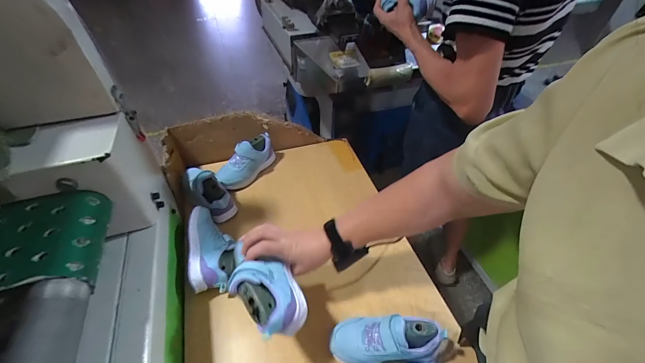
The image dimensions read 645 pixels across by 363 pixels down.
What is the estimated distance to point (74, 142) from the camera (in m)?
0.42

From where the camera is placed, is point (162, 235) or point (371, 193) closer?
point (162, 235)

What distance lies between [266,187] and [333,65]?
1.407 ft

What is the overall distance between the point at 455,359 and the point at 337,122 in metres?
0.95

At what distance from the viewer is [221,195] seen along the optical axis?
0.66 meters

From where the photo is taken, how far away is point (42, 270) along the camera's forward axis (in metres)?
0.34

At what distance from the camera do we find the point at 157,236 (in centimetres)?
52.3

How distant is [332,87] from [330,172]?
32.8 centimetres

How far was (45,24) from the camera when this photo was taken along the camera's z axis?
36.1cm

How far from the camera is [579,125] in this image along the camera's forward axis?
0.22 meters

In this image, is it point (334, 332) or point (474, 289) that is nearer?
point (334, 332)

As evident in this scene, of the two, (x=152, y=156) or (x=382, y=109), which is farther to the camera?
(x=382, y=109)

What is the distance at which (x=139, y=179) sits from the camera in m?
0.49

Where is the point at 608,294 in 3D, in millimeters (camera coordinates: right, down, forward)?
(191, 75, 196)

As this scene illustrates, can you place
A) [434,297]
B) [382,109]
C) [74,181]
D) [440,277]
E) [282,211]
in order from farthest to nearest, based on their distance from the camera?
[440,277], [382,109], [282,211], [434,297], [74,181]

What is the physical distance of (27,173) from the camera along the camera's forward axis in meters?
0.38

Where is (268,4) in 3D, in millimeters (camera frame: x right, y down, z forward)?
(-215, -703, 1159)

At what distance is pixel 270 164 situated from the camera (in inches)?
32.20

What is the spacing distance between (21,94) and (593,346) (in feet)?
2.18

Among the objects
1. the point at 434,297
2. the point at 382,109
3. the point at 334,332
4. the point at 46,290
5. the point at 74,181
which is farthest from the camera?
the point at 382,109

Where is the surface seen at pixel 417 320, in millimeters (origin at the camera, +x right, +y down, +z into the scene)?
(153, 224, 473)

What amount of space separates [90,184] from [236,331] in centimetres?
33.4

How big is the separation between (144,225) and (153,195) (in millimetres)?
53
